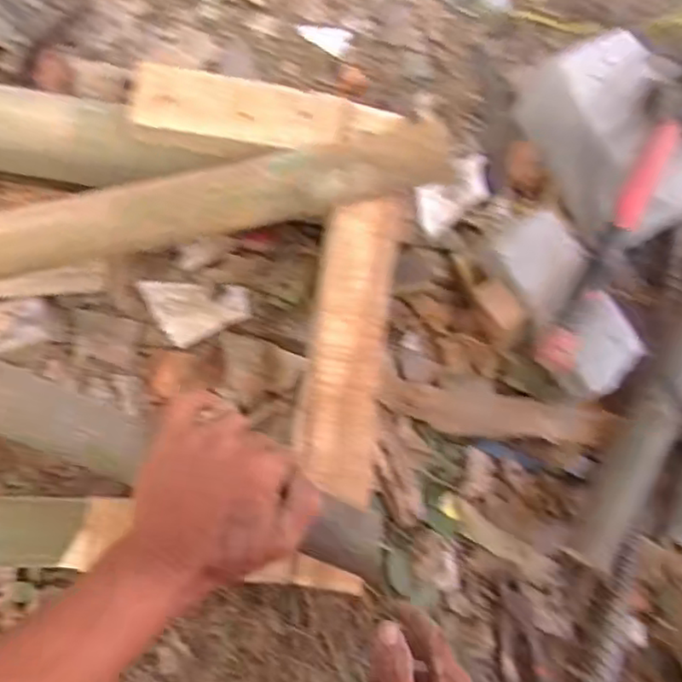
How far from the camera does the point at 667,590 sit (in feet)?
2.302

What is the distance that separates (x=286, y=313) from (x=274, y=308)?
0.044 feet

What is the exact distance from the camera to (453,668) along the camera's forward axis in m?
0.486

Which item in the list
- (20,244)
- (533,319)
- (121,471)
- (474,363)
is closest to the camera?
(121,471)

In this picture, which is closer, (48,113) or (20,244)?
(20,244)

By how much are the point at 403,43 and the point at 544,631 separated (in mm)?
672

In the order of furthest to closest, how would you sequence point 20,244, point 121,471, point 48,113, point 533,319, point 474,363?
point 474,363
point 533,319
point 48,113
point 20,244
point 121,471

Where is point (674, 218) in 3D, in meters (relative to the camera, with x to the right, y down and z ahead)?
(0.346, -0.126, 0.735)

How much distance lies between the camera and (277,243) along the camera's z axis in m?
0.756

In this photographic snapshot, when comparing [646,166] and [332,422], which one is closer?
[332,422]

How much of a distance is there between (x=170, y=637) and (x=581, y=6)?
0.867 m

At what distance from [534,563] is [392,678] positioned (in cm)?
30.1

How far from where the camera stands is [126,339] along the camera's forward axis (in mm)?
692

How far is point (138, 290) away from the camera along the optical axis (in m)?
0.706

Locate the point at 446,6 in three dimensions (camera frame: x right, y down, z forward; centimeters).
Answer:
(12.4, -40.2, 84.2)

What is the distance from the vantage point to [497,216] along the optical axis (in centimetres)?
80.1

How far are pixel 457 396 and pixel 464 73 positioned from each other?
388mm

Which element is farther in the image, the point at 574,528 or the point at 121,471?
the point at 574,528

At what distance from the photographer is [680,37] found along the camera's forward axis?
844 mm

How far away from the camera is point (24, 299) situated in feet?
2.185

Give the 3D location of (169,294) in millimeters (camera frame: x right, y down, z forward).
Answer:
(-187, -50, 710)

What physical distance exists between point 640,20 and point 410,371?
51.6cm

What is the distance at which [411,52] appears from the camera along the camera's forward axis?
811 mm
